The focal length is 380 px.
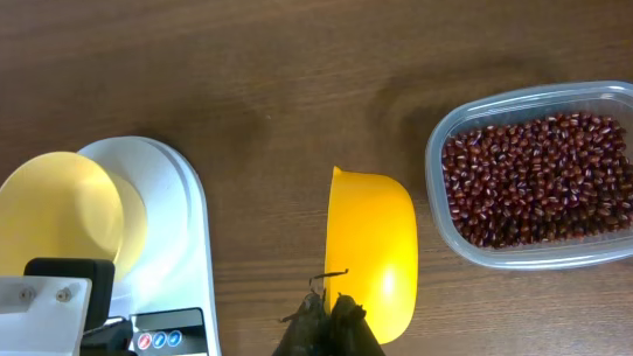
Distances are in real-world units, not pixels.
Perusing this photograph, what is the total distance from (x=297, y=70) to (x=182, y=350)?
0.901 feet

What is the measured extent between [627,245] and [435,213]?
0.122 metres

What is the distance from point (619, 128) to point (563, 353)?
0.180 m

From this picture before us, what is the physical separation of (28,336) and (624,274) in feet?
1.357

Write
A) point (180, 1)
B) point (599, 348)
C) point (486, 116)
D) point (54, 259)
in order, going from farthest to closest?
1. point (180, 1)
2. point (599, 348)
3. point (486, 116)
4. point (54, 259)

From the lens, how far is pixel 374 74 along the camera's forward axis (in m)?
0.357

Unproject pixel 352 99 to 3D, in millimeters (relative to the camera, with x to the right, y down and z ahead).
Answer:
(34, -74, 357)

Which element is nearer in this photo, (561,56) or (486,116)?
(486,116)

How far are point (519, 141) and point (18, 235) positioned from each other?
409 mm

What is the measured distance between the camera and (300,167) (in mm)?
355

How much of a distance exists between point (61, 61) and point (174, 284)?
0.285 metres

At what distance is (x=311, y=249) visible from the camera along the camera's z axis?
13.45 inches

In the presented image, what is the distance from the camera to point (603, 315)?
29.1 centimetres

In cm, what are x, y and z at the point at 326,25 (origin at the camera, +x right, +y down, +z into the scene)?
(1.0, -15.2, 37.4)

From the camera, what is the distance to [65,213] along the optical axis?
13.48 inches

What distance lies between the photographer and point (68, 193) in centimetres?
34.1

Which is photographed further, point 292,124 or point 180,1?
point 180,1

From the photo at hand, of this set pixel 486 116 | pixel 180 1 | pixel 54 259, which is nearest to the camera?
pixel 54 259

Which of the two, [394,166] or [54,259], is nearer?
[54,259]

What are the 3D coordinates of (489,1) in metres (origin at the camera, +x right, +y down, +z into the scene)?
(0.164, -0.167, 0.348)

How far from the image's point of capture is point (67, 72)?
1.378 feet

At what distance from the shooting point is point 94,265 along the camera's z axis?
0.774ft

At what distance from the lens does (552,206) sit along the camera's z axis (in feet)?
0.893
